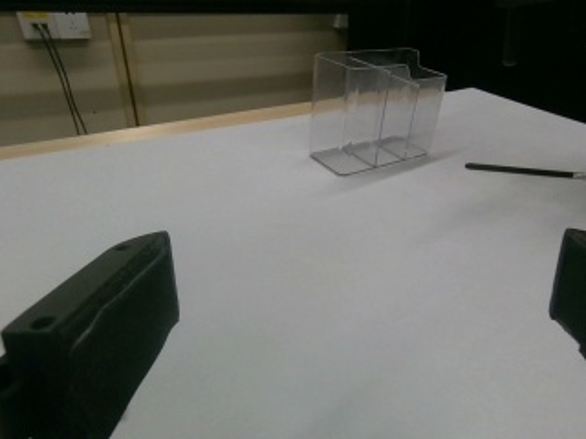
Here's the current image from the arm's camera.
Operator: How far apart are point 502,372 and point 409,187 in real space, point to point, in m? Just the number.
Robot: 0.198
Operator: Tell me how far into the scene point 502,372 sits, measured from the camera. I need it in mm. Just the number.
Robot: 196
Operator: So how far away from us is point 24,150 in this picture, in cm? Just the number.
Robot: 44.3
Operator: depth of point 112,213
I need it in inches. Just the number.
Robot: 12.1
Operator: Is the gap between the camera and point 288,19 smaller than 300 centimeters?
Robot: Yes
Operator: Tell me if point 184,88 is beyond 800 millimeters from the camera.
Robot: Yes
